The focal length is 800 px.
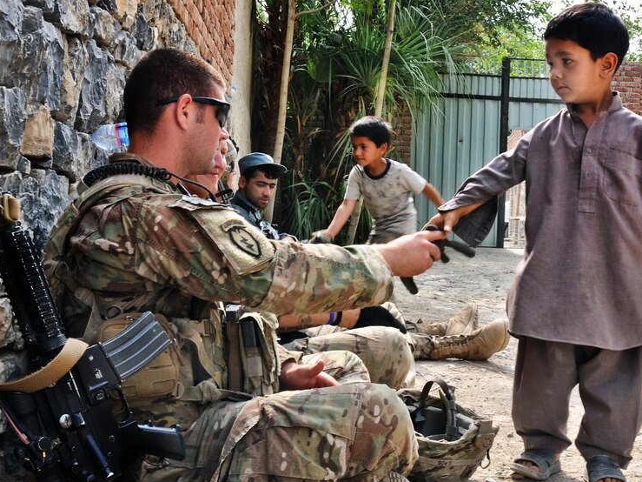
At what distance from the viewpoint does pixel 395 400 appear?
2.16 m

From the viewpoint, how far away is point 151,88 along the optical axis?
2317 mm

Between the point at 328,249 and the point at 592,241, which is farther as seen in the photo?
the point at 592,241

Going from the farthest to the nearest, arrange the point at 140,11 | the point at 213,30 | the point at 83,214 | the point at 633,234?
1. the point at 213,30
2. the point at 140,11
3. the point at 633,234
4. the point at 83,214

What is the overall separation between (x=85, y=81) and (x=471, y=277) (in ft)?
21.5

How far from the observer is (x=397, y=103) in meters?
11.4

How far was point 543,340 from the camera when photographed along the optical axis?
9.60 ft

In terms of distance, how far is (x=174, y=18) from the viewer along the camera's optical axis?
4553mm

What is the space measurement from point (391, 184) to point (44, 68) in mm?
3654

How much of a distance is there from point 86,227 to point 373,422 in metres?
0.89

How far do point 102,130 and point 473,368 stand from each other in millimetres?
2770

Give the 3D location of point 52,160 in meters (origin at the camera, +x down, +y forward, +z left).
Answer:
(-0.26, 2.64, 0.88)

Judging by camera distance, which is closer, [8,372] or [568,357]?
[8,372]

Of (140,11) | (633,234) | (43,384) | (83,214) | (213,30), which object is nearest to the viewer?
(43,384)

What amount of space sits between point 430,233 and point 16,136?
1202mm

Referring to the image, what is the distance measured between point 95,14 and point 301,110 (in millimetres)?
7840

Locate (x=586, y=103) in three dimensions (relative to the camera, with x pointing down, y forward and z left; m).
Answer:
(-0.50, 2.94, -0.97)

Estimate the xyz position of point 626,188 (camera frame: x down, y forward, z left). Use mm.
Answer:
(-186, 2839, -1084)

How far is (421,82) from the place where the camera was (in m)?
10.9

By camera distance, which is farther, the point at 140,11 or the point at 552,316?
the point at 140,11

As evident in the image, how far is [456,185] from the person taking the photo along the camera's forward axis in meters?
12.2

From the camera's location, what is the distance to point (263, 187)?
171 inches

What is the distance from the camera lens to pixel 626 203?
2.83 metres
